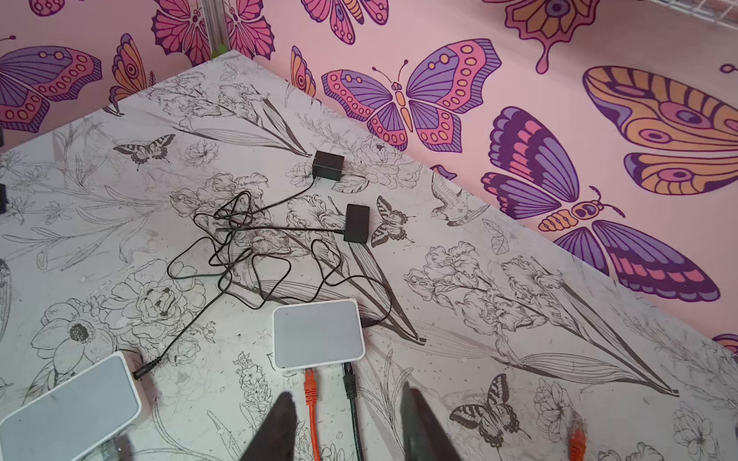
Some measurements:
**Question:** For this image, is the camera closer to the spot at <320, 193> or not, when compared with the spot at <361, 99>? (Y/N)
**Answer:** Y

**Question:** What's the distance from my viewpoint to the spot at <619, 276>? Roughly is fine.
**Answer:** It's roughly 51 centimeters from the lens.

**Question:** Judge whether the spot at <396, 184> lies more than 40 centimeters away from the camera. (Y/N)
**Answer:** Y

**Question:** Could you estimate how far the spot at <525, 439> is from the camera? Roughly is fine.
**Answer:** 35 centimeters, roughly.

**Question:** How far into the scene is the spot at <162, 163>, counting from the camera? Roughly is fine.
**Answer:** Approximately 46 centimeters.

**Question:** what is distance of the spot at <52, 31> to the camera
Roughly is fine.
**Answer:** It's 46 centimeters away.

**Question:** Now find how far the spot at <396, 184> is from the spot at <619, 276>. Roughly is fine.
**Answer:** Roughly 38 centimeters in a straight line.

